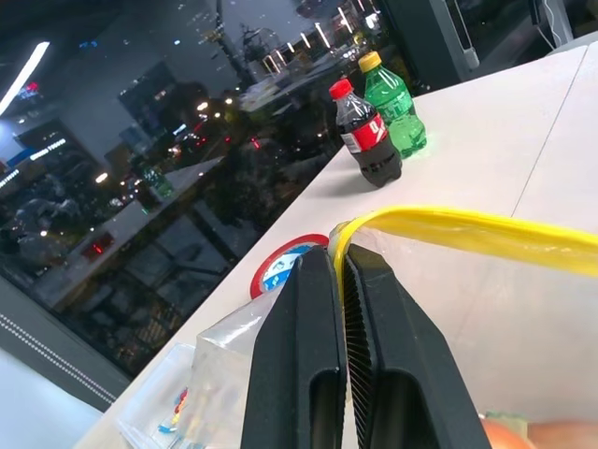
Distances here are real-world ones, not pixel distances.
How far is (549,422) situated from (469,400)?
0.200m

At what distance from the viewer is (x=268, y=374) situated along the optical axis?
0.199ft

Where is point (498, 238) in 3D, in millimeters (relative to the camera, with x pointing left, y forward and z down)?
(-53, 97, 3)

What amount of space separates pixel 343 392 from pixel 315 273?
0.024m

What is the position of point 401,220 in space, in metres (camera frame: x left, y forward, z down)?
(-0.027, 0.097, -0.002)

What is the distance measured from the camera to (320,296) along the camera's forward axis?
2.81 inches

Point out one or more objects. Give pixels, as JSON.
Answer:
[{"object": "clear plastic bag", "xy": [448, 318]}]

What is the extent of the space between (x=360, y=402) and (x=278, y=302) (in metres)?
0.024

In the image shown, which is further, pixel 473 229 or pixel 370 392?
pixel 473 229

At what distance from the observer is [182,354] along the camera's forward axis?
473mm

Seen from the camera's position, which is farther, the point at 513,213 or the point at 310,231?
the point at 310,231

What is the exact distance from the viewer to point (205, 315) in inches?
22.10

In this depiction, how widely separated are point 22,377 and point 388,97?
0.709 meters

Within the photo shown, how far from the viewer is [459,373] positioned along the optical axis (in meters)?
0.061

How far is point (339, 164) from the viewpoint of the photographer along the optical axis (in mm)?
723

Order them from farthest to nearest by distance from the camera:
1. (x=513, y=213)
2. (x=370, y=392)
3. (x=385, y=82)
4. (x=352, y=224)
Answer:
(x=385, y=82), (x=513, y=213), (x=352, y=224), (x=370, y=392)

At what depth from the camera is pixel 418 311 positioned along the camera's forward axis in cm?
7.0

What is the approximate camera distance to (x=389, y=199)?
505mm
